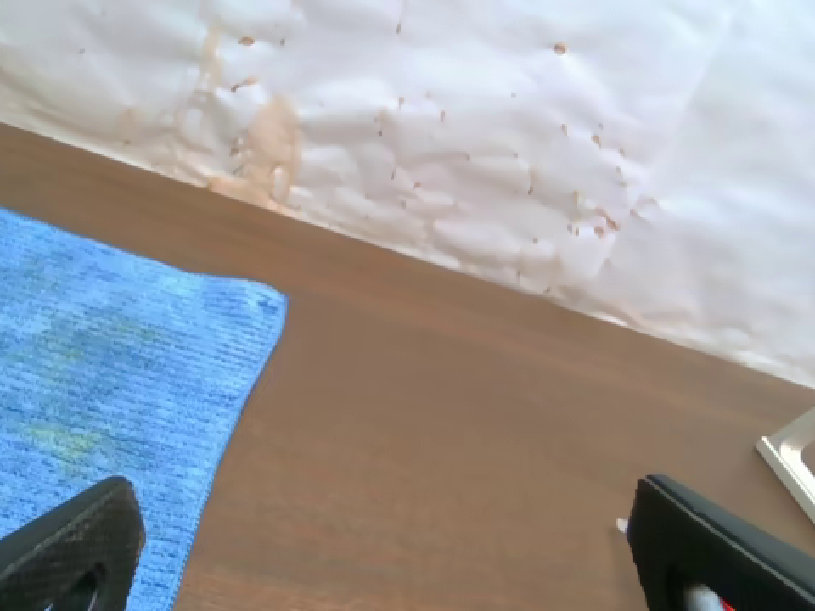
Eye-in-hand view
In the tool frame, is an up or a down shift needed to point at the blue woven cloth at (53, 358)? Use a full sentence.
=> In the end effector's frame, pointing straight at the blue woven cloth at (53, 358) requires the gripper to move down.
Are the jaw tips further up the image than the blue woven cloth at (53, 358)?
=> No.
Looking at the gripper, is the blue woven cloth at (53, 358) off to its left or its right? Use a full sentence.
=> To reach the blue woven cloth at (53, 358), the hand has to go left.
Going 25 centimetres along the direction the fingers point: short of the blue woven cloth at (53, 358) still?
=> No.
